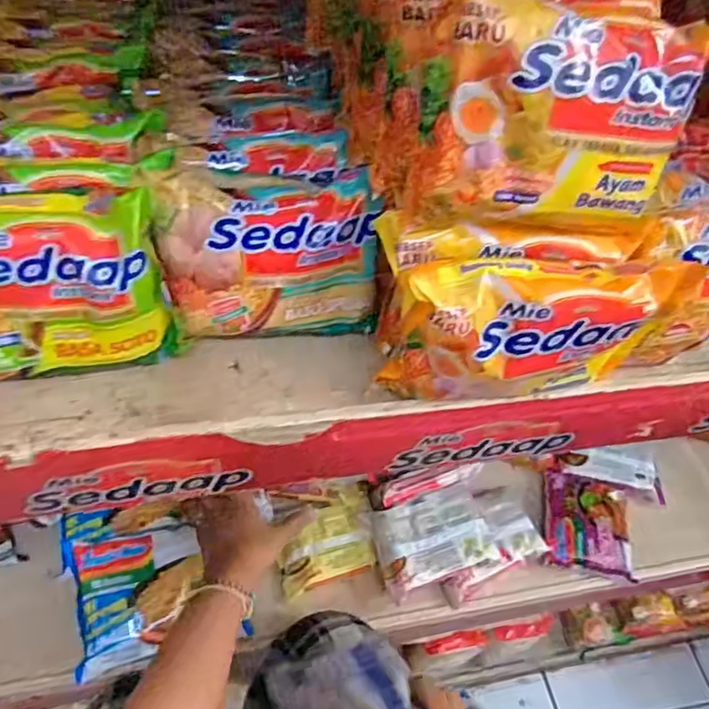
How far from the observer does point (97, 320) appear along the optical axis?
0.32m

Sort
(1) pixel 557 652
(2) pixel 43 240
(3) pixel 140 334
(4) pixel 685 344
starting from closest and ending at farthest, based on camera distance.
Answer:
(2) pixel 43 240, (3) pixel 140 334, (4) pixel 685 344, (1) pixel 557 652

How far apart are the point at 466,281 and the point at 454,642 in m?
0.75

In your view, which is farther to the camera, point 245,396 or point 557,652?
point 557,652

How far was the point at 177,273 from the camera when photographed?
0.33 m

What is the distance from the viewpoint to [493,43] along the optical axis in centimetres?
25.3

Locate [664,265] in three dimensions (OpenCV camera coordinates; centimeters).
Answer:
(15.2, -4.4, 29.9)

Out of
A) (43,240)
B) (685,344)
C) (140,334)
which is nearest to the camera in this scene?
(43,240)

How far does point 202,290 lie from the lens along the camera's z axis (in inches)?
13.44

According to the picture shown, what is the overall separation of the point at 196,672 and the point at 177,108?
388 mm

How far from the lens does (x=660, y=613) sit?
102.7 cm

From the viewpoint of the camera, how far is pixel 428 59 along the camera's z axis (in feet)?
0.89

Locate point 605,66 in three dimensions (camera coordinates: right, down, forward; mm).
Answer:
(109, -125, 265)

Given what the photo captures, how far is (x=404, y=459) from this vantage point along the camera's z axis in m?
0.38

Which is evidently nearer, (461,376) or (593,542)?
(461,376)

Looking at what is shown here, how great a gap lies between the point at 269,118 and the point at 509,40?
180mm

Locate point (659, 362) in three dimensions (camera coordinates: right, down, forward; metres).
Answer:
(0.195, 0.005, 0.387)

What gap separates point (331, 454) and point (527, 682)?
0.97 meters

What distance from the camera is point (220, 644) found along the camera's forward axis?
0.47 meters

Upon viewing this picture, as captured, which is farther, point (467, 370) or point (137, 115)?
point (137, 115)

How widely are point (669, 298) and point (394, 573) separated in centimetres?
45.4

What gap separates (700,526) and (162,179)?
0.81m

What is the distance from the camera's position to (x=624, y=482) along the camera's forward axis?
0.78 meters
